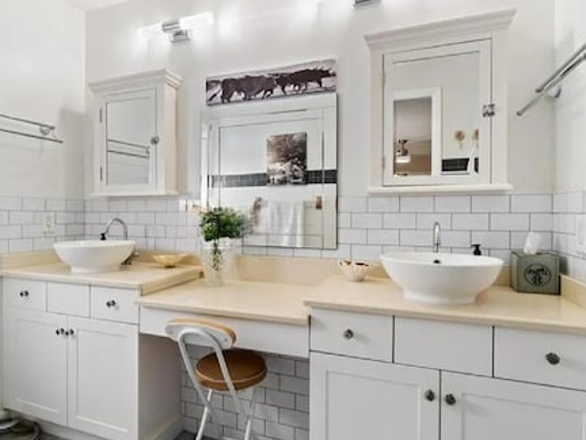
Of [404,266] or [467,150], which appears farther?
[467,150]

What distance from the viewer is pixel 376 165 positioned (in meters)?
1.82

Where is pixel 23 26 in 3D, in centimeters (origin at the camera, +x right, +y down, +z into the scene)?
(-162, -116, 207)

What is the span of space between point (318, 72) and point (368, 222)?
0.82m

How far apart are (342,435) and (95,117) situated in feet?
7.56

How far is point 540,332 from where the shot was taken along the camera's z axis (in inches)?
47.4

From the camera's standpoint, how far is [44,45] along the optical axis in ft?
7.18

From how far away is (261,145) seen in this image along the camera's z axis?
6.71 feet

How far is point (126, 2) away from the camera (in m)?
2.35

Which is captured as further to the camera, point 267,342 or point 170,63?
point 170,63

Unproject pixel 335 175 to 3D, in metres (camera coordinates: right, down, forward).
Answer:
(0.21, -0.23, 1.93)

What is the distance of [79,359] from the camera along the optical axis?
178 centimetres

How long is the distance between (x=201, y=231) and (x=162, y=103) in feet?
2.69

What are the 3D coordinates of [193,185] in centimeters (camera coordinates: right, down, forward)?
(-61, -21, 220)

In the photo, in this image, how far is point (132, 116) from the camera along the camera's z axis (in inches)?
88.7

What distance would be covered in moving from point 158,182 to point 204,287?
2.40 ft

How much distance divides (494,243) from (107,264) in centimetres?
192

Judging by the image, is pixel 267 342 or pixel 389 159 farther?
pixel 389 159

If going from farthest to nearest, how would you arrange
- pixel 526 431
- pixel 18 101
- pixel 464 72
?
pixel 18 101
pixel 464 72
pixel 526 431

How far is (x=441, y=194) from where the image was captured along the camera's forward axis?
5.89ft

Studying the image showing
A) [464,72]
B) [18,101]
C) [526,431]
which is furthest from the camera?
[18,101]

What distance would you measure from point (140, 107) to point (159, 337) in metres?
1.37

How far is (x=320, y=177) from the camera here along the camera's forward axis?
1957 millimetres
